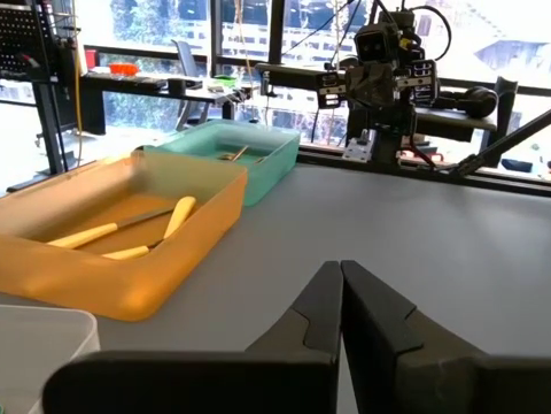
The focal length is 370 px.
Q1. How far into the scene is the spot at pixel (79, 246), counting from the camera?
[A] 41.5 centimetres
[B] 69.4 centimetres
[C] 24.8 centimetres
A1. A

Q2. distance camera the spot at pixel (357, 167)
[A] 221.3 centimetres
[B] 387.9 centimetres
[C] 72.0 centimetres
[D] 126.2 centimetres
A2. C

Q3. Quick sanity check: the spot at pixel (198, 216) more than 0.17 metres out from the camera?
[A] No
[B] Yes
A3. B

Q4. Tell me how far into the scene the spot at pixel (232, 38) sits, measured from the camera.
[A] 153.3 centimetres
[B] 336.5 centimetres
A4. B

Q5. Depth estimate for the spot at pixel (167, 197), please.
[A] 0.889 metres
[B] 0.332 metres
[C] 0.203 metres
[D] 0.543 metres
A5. D

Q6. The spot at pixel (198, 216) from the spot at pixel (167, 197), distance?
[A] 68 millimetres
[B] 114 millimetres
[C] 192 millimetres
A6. C

